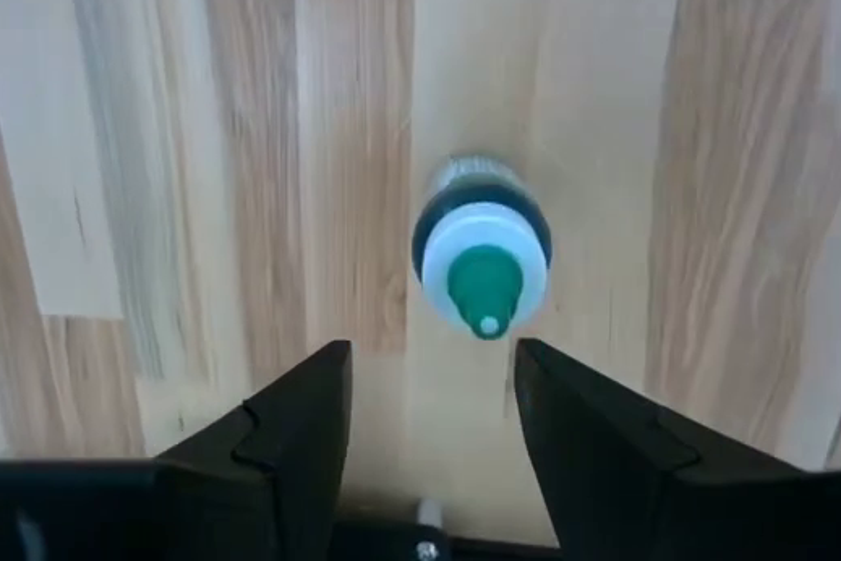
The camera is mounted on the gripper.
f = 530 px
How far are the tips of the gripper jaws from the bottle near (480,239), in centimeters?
3 cm.
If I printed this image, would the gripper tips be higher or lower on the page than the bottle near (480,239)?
Lower.
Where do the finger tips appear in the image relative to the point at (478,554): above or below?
Above.
